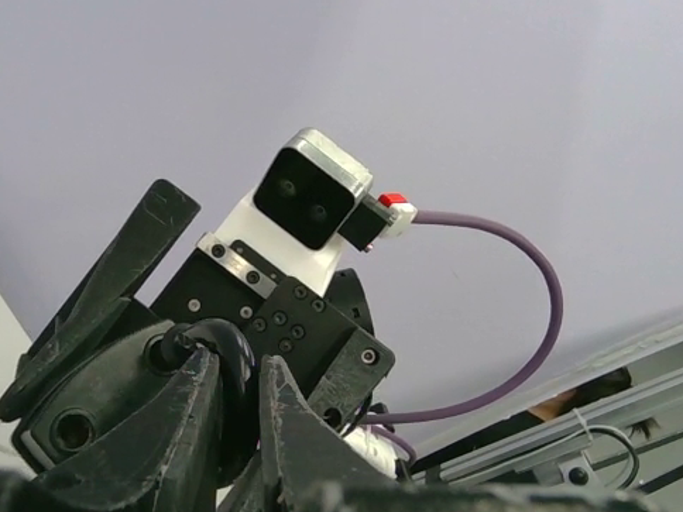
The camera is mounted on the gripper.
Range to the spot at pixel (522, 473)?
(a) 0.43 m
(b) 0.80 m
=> (b) 0.80 m
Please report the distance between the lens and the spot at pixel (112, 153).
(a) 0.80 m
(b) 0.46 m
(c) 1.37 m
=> (a) 0.80 m
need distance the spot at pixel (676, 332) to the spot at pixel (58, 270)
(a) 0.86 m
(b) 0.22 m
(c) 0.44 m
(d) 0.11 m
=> (a) 0.86 m
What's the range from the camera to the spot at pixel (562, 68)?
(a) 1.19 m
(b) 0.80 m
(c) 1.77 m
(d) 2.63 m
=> (b) 0.80 m
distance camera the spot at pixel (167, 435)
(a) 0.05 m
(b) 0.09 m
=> (b) 0.09 m
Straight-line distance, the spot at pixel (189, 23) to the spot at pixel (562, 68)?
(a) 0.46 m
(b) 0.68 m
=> (a) 0.46 m
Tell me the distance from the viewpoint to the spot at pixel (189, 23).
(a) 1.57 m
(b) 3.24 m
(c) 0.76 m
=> (c) 0.76 m
